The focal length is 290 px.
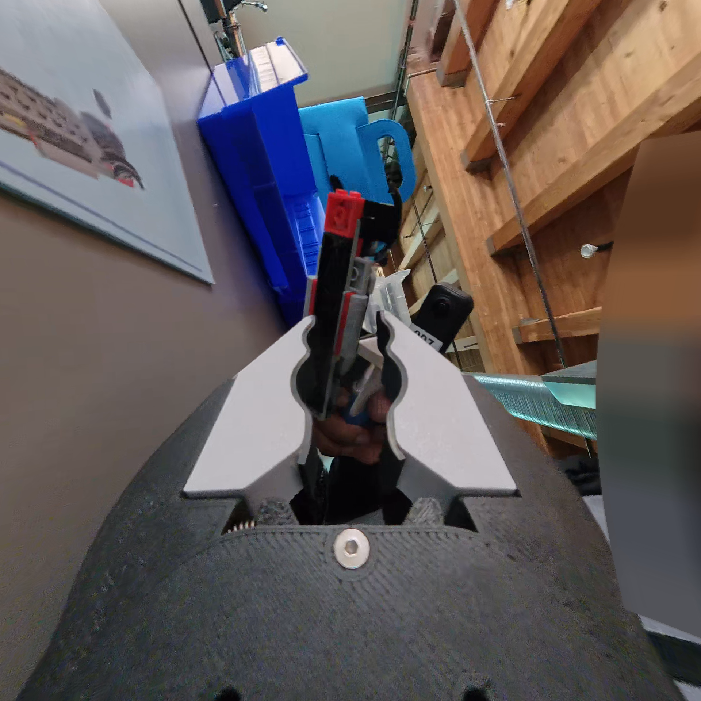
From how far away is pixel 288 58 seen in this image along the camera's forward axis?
0.31 meters

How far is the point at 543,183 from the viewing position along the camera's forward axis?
3.17 metres

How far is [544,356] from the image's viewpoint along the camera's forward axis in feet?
12.68

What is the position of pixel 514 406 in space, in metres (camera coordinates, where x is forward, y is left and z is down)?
(3.097, -1.728, 0.594)

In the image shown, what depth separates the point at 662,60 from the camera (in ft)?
6.44

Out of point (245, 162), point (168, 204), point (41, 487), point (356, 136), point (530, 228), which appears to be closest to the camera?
point (41, 487)

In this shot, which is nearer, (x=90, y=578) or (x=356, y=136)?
(x=90, y=578)

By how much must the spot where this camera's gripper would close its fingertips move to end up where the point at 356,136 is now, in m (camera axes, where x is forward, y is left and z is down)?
(0.487, -0.014, -0.449)

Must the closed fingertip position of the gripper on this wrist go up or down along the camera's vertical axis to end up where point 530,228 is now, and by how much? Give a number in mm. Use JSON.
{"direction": "up", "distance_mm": 1325}

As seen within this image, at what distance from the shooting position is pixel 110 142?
11.8 centimetres

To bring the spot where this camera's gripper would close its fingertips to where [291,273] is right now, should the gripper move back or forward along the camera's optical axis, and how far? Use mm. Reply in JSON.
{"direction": "forward", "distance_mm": 215}

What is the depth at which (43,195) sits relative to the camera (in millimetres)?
80

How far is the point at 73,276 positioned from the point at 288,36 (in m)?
5.10

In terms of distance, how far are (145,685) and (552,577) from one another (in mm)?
62

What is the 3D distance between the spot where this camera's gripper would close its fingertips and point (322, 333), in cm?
1.7

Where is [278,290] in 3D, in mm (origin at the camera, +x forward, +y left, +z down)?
(402, 99, -83)

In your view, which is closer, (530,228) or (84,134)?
(84,134)

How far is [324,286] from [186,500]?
4.01 inches

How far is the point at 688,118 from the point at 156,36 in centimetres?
297.8

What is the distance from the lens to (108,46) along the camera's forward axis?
138 mm

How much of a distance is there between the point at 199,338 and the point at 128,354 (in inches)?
2.20

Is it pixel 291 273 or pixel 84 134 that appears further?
pixel 291 273

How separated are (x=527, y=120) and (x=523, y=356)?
2.69 metres

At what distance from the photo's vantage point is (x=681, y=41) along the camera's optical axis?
1.85m

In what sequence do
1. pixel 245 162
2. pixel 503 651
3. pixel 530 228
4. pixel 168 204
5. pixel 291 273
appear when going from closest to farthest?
1. pixel 503 651
2. pixel 168 204
3. pixel 245 162
4. pixel 291 273
5. pixel 530 228

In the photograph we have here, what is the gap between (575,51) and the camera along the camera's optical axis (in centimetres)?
249.2

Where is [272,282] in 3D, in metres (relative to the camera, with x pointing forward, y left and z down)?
(0.390, 0.103, -0.090)
